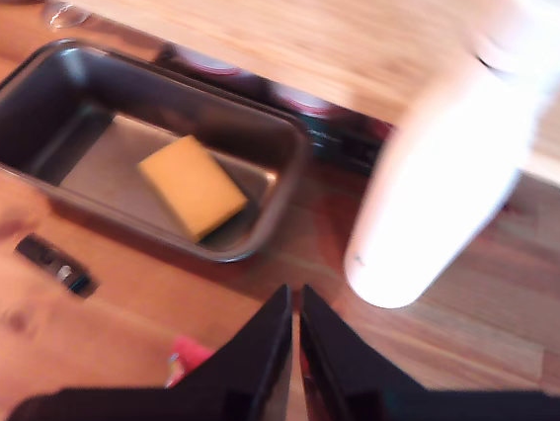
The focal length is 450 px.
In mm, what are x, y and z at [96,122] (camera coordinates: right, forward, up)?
(-188, 463, 91)

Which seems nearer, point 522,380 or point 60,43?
point 522,380

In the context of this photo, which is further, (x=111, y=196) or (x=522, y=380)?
(x=111, y=196)

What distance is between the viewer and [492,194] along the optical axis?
238mm

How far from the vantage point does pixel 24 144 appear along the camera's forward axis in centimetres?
41.9

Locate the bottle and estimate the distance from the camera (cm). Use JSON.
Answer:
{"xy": [440, 173], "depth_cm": 22.9}

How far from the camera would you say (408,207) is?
0.836 ft

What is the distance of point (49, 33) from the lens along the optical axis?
53.0 centimetres

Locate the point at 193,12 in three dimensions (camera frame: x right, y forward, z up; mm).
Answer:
(-67, 346, 153)

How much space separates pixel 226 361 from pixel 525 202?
17.18 inches

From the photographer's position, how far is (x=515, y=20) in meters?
0.176

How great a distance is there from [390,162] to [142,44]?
392 millimetres

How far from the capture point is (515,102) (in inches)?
8.04

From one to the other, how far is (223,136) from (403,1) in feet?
0.651

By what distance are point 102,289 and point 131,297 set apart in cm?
2.6

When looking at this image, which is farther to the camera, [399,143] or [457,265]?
[457,265]

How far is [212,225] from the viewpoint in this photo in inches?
15.23

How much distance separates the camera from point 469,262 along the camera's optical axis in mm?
404
